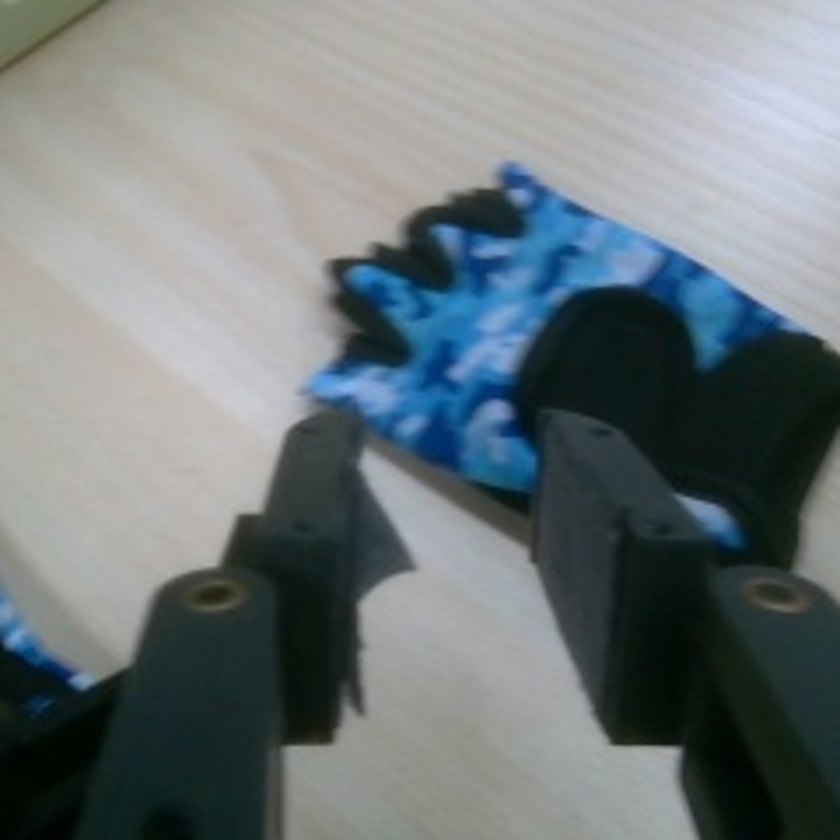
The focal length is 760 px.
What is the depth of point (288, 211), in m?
0.224
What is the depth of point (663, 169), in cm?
22.6
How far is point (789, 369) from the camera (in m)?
0.182
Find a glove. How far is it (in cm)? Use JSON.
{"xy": [530, 309], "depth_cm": 19.1}
